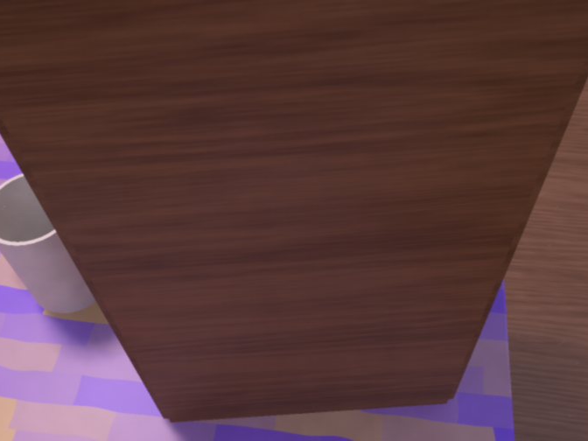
Find the depth of the spot at (424, 38).
a. 54.8 centimetres
b. 35.5 centimetres
c. 23.0 centimetres
Answer:
c
Say the depth of the spot at (122, 356).
a. 8.2 centimetres
b. 55.5 centimetres
c. 29.4 centimetres
d. 15.6 centimetres
Answer:
b
What is the depth value of the spot at (486, 278)?
a. 127.8 centimetres
b. 36.7 centimetres
c. 68.5 centimetres
d. 238.6 centimetres
Answer:
b
Depth estimate for the spot at (324, 21), please.
a. 12.3 centimetres
b. 6.8 centimetres
c. 22.2 centimetres
d. 3.8 centimetres
Answer:
c
Figure out whether the spot at (151, 364) or the spot at (397, 216) is nearer the camera.
a. the spot at (151, 364)
b. the spot at (397, 216)
Answer:
b
Work out how far the spot at (570, 136) is from the camera's viewpoint.
a. 94.2 centimetres
b. 160.2 centimetres
Answer:
b
